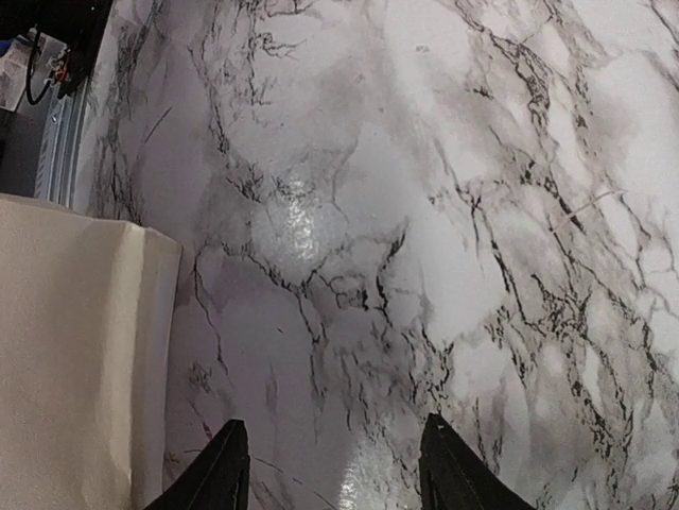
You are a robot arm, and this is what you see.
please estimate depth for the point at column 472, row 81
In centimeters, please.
11.6 centimeters
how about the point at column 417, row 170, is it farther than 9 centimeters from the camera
Yep
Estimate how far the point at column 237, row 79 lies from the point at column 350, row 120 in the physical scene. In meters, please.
0.076 meters
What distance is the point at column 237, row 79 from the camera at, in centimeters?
17.1 centimeters
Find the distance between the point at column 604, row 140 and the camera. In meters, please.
0.093 meters
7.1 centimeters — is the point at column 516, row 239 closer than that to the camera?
Nope
